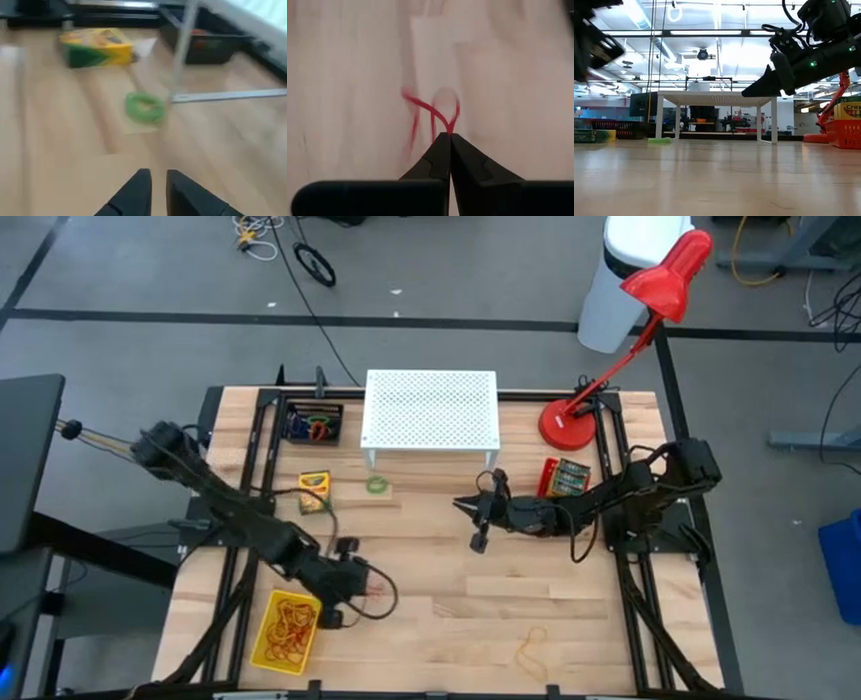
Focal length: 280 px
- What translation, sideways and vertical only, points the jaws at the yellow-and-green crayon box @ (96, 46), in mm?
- 66 mm to the left / 28 mm up
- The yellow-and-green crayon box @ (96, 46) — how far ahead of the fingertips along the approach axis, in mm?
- about 313 mm
